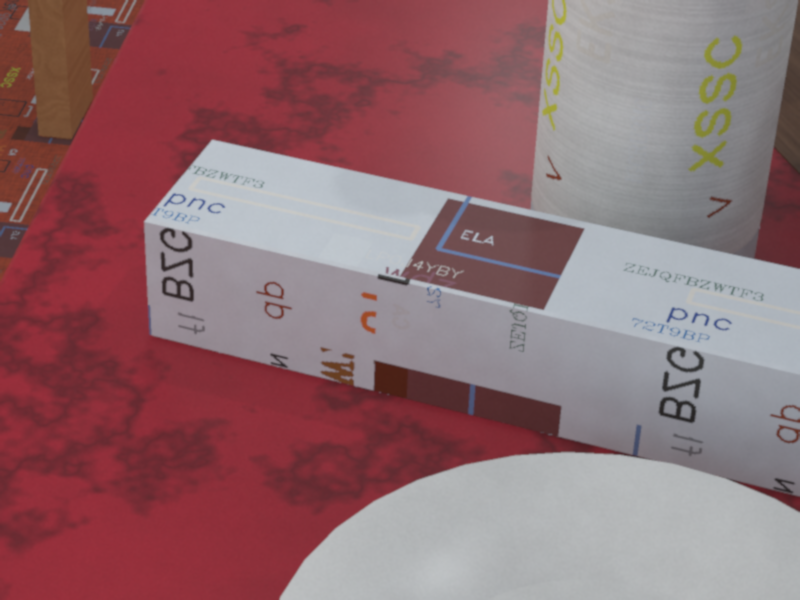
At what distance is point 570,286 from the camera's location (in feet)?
1.675

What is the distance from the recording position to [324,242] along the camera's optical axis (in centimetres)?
52.2

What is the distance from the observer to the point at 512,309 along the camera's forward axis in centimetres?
50.4

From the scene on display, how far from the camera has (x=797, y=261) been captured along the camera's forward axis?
0.592m

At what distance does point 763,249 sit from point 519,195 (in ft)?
0.247

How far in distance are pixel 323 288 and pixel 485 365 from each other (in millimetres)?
46

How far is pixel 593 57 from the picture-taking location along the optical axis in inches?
20.90

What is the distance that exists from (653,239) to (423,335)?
6.6cm

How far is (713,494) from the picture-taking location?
19.09 inches

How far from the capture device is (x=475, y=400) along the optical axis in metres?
0.524

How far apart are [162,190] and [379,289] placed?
12.0 centimetres

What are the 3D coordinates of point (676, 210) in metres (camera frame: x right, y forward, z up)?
(0.075, 0.549, 0.024)

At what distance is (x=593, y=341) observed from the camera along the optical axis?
1.643 feet

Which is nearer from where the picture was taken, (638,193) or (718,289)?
(718,289)

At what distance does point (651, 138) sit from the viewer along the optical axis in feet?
1.757

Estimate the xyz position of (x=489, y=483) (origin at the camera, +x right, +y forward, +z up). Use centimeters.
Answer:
(2.2, 48.6, -4.4)

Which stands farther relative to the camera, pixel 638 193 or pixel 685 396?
pixel 638 193

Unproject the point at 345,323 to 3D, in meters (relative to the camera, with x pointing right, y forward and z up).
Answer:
(-0.014, 0.525, -0.006)

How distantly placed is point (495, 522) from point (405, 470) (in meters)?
0.039

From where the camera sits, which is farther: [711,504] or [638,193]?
[638,193]

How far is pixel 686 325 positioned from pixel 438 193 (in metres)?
0.083
